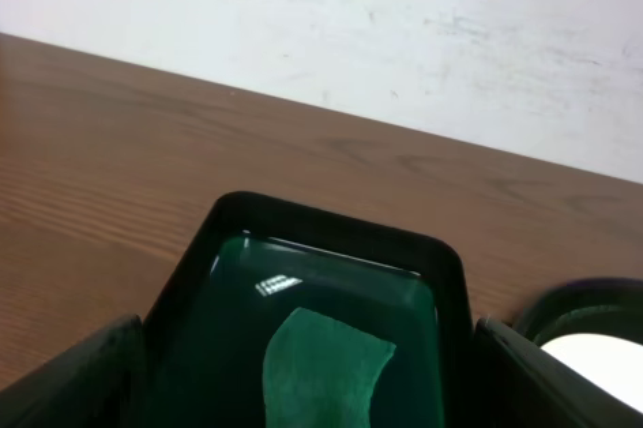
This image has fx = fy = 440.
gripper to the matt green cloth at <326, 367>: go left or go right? right
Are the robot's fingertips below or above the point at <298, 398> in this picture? above
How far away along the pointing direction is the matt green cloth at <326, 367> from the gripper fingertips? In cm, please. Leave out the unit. 10.5
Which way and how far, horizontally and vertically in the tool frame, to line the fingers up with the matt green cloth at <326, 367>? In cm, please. right: 1.0; down: 12.8
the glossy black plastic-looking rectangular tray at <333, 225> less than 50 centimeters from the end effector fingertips yes
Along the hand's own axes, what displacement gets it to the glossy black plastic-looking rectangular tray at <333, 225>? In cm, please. right: 1.9; down: 11.2; forward: 22.9
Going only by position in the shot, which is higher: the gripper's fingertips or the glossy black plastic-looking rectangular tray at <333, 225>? the glossy black plastic-looking rectangular tray at <333, 225>
